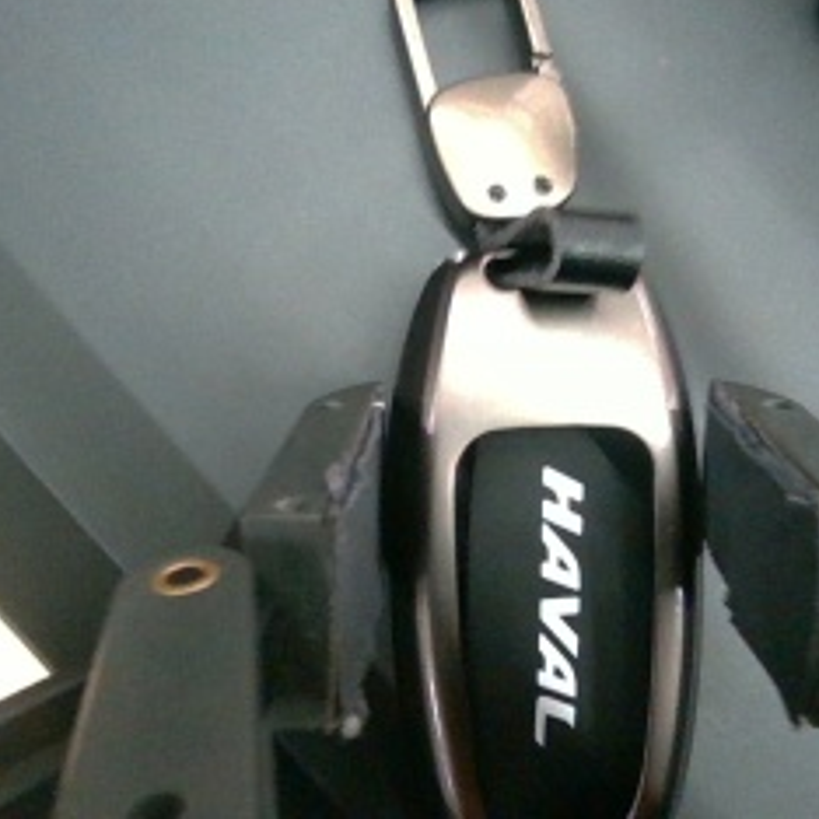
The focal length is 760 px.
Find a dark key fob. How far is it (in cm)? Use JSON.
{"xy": [540, 526], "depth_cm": 8.6}
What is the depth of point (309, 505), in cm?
6.8
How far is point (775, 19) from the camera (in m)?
0.122
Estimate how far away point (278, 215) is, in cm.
11.3
